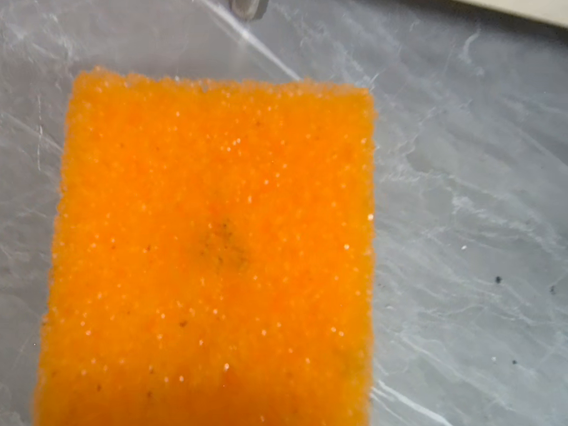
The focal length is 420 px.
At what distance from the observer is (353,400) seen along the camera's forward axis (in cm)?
8.4

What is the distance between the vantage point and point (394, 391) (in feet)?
0.679

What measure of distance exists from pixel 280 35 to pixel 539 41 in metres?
0.161

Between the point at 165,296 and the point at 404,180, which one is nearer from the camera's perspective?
the point at 165,296

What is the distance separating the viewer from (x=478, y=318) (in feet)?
0.756

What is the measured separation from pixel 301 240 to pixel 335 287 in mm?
11

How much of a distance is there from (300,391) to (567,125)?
0.267 meters

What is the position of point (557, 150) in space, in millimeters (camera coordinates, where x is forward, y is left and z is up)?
(278, -148, 31)

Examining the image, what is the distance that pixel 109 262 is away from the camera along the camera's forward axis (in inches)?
3.10

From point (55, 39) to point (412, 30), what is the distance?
210mm

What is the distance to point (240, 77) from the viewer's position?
0.241m

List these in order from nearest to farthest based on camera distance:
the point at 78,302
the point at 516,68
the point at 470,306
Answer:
the point at 78,302, the point at 470,306, the point at 516,68

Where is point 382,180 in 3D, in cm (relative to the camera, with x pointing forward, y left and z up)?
(24.2, -4.9, 1.6)

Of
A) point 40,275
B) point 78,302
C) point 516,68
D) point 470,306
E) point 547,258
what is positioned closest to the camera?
point 78,302

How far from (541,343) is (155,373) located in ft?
0.718

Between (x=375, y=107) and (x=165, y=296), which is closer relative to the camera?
(x=165, y=296)

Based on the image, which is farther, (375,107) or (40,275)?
(375,107)

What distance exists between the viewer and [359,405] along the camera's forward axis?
0.279 ft

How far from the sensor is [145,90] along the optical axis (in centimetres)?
8.9

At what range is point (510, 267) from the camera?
24.5cm

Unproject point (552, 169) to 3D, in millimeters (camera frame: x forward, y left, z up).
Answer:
(272, -143, 21)

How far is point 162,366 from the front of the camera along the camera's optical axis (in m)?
0.077

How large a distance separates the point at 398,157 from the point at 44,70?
0.198 m
